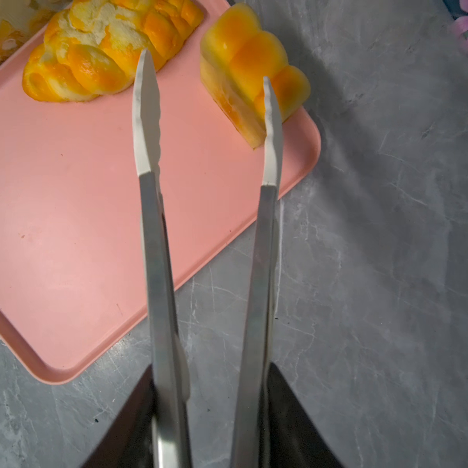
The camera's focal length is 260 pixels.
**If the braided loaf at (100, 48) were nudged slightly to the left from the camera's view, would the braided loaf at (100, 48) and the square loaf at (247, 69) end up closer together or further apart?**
Further apart.

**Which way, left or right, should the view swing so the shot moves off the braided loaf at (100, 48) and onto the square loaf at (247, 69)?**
Right.

